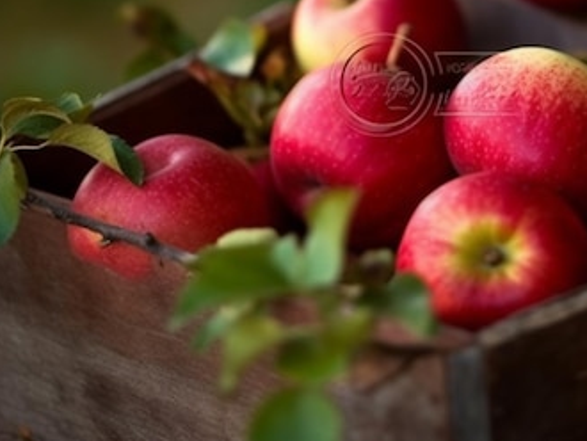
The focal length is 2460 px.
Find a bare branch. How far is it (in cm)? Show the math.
Location: (111, 230)
Edge pixels: (25, 198), (196, 262)
Span in the image = sqrt((196 - 25)**2 + (262 - 198)**2) = 183 px
Actual span ~ 6.7 cm
Distance from the camera = focal length * actual span / span in the image = 2460 * 6.7 / 183 = 90.1 cm
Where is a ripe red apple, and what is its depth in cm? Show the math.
Location: (168, 201)
Edge pixels: (66, 230), (255, 178)
Span in the image = sqrt((255 - 66)**2 + (230 - 178)**2) = 196 px
Actual span ~ 7.6 cm
Distance from the camera = focal length * actual span / span in the image = 2460 * 7.6 / 196 = 95.4 cm
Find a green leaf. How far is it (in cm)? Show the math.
Location: (239, 276)
Edge pixels: (178, 299), (299, 253)
Span in the image = sqrt((299 - 178)**2 + (299 - 253)**2) = 129 px
Actual span ~ 4.2 cm
Distance from the camera = focal length * actual span / span in the image = 2460 * 4.2 / 129 = 80.1 cm
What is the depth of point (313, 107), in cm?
97.9
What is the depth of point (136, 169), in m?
0.949
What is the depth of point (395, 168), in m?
0.970
